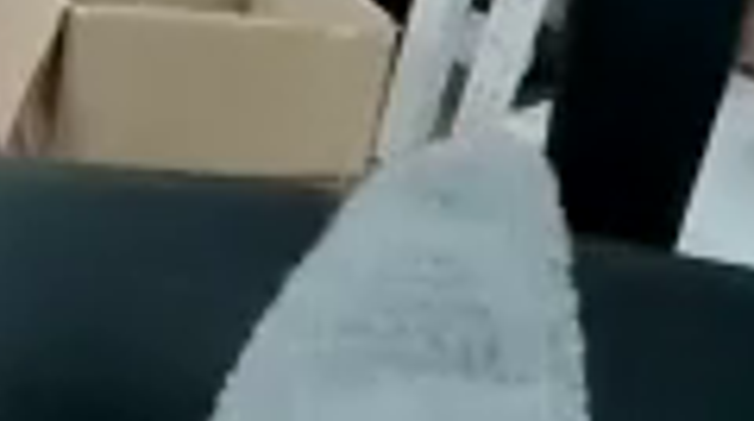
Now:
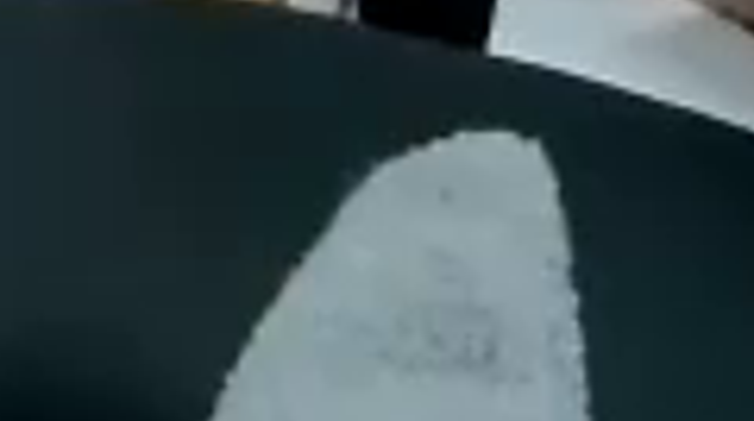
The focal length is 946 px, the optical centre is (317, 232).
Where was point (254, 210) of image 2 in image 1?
out of view
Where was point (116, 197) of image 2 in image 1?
out of view
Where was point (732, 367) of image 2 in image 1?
out of view
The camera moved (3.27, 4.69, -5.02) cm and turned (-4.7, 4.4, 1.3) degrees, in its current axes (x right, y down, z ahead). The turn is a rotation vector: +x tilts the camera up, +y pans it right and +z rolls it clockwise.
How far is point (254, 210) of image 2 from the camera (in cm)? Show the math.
Match in image 1: out of view, so can't triangulate
Estimated depth ≈ 21.7 cm
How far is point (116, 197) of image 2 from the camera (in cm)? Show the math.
Match in image 1: out of view, so can't triangulate
Estimated depth ≈ 20.5 cm
